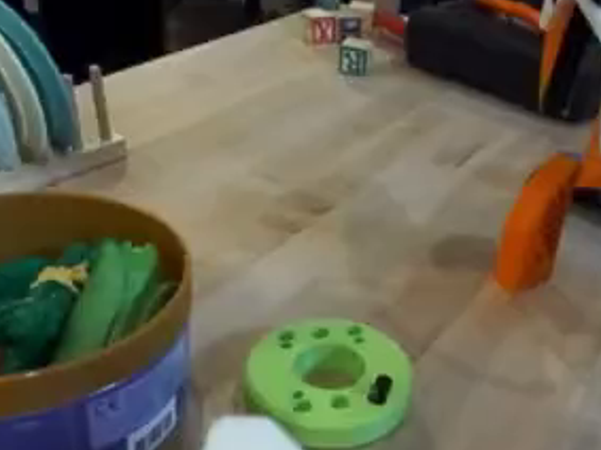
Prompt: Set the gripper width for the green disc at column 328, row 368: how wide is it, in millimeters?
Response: 84 millimeters

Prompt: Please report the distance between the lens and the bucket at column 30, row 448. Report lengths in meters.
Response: 0.265 meters

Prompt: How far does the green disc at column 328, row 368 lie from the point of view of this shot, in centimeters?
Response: 42.5 centimeters

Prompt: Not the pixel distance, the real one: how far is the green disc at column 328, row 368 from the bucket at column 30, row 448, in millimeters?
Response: 181 millimeters

